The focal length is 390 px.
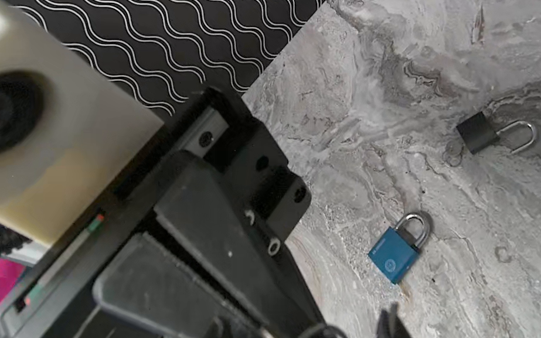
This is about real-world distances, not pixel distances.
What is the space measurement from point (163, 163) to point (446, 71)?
38.1 cm

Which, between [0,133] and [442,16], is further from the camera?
[442,16]

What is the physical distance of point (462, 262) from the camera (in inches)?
13.24

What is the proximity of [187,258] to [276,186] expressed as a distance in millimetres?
57

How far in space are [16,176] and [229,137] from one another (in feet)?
0.250

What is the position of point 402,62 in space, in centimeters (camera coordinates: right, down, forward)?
(16.6, -12.7, 47.0)

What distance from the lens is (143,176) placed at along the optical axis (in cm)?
14.1

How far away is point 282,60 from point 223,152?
0.522m

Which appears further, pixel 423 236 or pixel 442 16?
pixel 442 16

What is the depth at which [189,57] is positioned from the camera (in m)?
0.684

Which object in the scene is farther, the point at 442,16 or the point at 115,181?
the point at 442,16

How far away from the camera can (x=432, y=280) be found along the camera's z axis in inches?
13.72

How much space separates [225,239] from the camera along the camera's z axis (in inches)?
4.54

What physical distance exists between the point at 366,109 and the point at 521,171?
0.195 meters

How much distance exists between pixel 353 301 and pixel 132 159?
30.5 cm

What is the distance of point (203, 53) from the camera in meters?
0.690

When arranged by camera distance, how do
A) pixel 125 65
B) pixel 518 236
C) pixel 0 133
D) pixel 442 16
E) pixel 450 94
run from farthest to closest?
pixel 125 65
pixel 442 16
pixel 450 94
pixel 518 236
pixel 0 133

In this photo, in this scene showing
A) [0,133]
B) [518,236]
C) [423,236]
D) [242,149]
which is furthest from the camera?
[423,236]

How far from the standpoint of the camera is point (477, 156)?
36.0cm

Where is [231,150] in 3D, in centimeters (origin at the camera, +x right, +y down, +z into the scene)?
(-1.5, -0.8, 15.5)

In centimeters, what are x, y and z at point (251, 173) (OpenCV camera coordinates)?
(-0.7, 0.1, 16.1)

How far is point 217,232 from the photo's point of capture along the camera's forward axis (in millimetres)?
116

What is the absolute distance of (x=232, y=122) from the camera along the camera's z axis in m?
0.153
